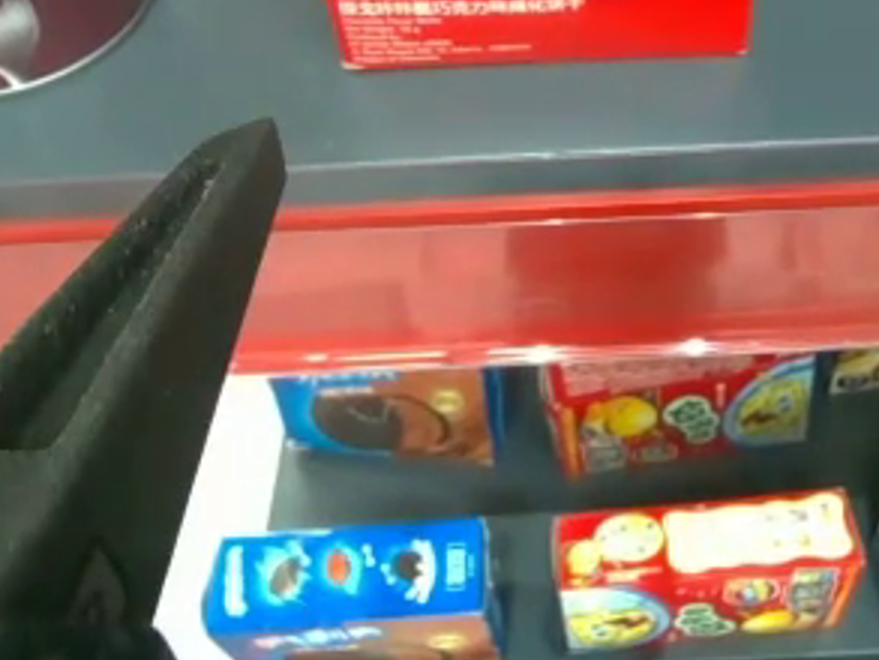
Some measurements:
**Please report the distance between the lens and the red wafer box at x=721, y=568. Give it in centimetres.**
~46.2cm

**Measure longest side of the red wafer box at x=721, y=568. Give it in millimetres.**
~145mm

